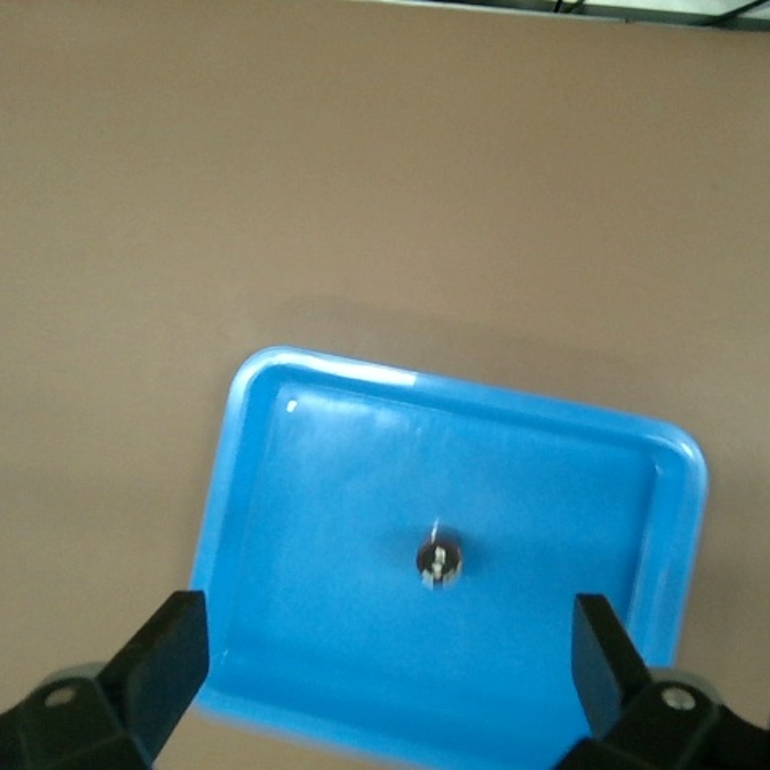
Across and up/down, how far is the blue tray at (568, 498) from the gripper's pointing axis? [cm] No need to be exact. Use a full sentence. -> In the end effector's frame, pointing the fingers straight at the blue tray at (568, 498) calls for a shift of 11 cm to the right and 4 cm down.
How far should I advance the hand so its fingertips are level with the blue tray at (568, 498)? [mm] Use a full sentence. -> Ignoring sideways offset, the blue tray at (568, 498) is ahead of the fingertips along the approach axis by 283 mm.
